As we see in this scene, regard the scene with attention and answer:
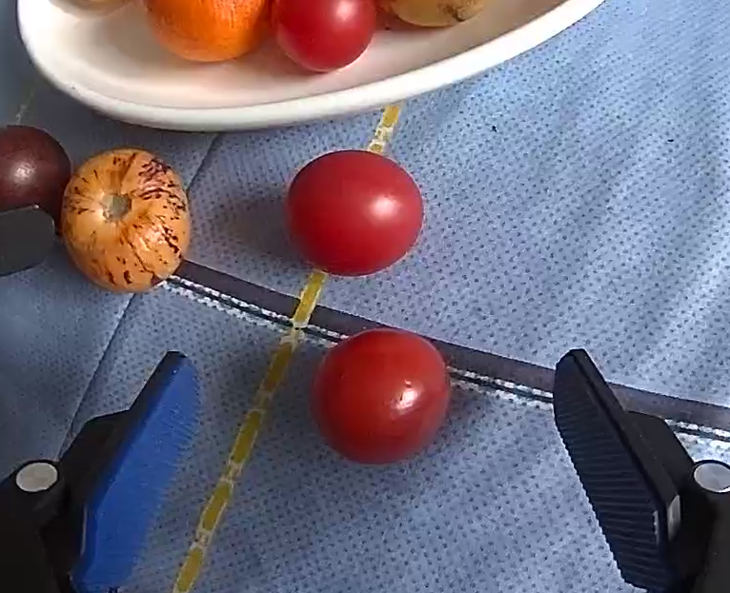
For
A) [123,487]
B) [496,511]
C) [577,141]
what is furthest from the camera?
[577,141]

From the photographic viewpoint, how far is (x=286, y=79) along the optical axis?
166 millimetres

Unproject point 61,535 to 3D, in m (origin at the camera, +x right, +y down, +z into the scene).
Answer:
(-0.043, 0.036, 0.072)

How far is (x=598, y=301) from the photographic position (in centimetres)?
13.9

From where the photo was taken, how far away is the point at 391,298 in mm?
152

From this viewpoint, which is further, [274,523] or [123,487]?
[274,523]

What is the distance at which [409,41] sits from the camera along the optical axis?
0.530 ft

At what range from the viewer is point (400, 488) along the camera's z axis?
137 millimetres

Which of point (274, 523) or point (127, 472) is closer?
point (127, 472)

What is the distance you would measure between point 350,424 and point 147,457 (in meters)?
0.04

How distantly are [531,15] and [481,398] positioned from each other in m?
0.10

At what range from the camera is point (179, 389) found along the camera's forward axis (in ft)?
0.36

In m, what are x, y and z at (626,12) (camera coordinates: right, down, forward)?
(0.085, -0.089, 0.160)

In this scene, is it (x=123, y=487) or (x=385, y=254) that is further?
(x=385, y=254)

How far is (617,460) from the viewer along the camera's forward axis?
86mm

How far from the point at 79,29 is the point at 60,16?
0.034 ft

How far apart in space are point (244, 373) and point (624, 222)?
10.8 cm

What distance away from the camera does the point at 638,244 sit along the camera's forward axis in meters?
0.14

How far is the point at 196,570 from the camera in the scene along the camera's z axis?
0.14 m

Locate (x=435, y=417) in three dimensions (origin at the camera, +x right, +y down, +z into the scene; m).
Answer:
(0.015, 0.026, 0.122)

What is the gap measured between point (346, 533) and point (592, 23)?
0.542 ft

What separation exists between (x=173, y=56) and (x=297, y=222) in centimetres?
9.2

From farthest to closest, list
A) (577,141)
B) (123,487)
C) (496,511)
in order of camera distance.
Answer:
1. (577,141)
2. (496,511)
3. (123,487)
